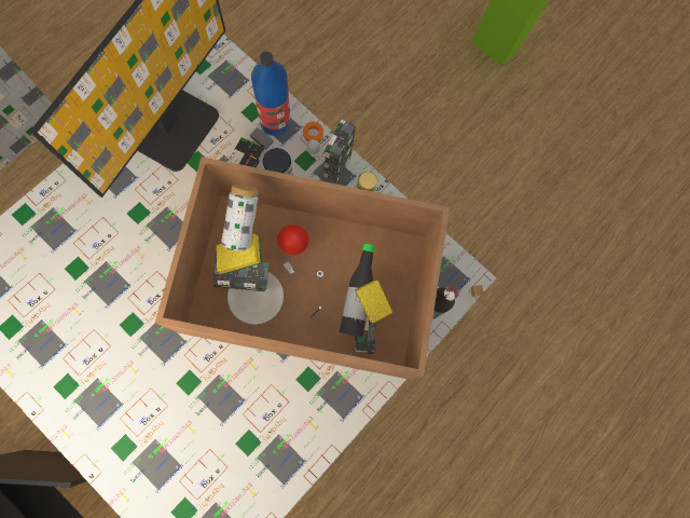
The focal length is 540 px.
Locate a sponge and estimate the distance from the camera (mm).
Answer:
[373,301], 1327 mm

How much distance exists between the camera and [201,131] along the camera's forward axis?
5.015ft

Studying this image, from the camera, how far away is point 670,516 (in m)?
2.208

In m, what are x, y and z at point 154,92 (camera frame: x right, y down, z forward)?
(-0.465, -0.407, 1.331)

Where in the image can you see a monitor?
(136, 93)

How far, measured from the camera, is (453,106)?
2.595m

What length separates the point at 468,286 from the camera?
4.841ft

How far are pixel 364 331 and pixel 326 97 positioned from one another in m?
1.518

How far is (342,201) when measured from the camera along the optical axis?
4.443ft

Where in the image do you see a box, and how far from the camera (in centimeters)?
[339, 150], 135.1 centimeters

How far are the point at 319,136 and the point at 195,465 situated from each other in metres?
0.921

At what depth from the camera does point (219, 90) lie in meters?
1.573

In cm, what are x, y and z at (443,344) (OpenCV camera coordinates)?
(42.1, 36.5, 232.2)

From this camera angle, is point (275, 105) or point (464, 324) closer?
point (275, 105)

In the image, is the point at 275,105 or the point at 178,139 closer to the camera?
the point at 275,105

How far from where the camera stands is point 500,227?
2.463 m

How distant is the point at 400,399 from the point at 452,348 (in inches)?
12.28

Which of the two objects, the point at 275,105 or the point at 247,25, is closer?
the point at 275,105

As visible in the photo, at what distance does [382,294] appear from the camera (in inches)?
52.41

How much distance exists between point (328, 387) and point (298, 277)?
297mm
